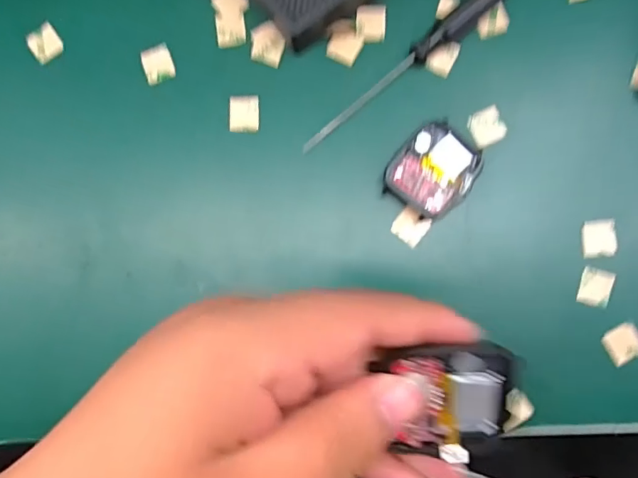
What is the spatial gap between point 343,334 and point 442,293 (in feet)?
0.411

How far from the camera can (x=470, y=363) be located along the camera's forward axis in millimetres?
157

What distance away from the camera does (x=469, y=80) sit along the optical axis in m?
0.257

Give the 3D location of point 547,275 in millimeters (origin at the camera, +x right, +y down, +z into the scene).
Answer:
(115, 18, 249)

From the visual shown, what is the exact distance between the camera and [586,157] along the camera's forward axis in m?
0.250

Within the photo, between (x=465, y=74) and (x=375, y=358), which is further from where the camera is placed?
(x=465, y=74)

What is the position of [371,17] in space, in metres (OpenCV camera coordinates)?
(0.028, -0.118, 0.262)

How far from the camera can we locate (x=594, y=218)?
0.814 ft

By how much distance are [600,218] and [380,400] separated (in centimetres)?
17.0

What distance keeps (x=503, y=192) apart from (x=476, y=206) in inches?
0.59

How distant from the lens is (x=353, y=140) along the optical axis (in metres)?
0.258

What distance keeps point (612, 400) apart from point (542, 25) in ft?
0.640

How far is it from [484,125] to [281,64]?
112 mm

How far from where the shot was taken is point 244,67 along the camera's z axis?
266 mm

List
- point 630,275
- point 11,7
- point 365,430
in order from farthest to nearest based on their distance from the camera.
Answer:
point 11,7, point 630,275, point 365,430

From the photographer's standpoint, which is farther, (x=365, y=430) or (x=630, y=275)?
(x=630, y=275)

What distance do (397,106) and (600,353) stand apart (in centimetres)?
16.0

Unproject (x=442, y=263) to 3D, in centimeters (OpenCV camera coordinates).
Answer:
(6.2, 1.3, 25.2)

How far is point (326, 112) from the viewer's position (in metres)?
0.259

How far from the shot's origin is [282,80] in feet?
0.867

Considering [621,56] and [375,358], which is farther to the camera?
[621,56]

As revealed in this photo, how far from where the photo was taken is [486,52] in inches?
10.18

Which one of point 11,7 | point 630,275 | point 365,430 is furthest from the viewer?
point 11,7
